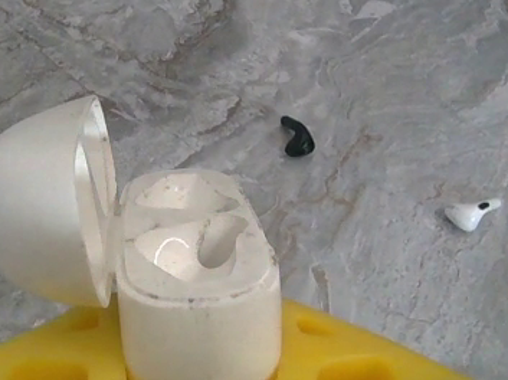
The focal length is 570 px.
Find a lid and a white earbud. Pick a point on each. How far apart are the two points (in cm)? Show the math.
Lid: pixel (42, 182), depth ≈ 6.2 cm
White earbud: pixel (464, 216), depth ≈ 27.8 cm
Gap across the image ≈ 15.7 cm
Depth gap = 27.8 - 6.2 = 21.6 cm
Total distance = sqrt(gap across the image^2 + depth gap^2) = sqrt(15.7^2 + 21.6^2) = 26.7 cm
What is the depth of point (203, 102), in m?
0.350
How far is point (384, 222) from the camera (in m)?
0.288
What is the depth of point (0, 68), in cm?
37.5
